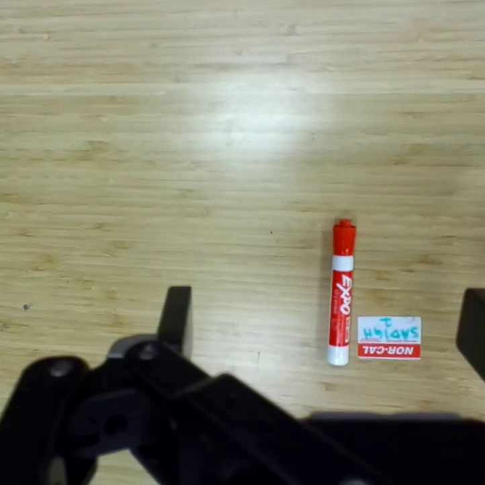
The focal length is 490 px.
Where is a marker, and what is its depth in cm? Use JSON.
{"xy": [342, 230], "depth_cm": 38.7}
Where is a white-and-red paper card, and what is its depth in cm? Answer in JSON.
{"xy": [390, 334], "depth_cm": 41.6}
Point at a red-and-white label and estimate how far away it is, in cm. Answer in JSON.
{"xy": [342, 277], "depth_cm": 39.2}
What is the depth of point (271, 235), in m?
0.413
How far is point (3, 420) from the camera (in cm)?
9.2
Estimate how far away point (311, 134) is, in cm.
39.1
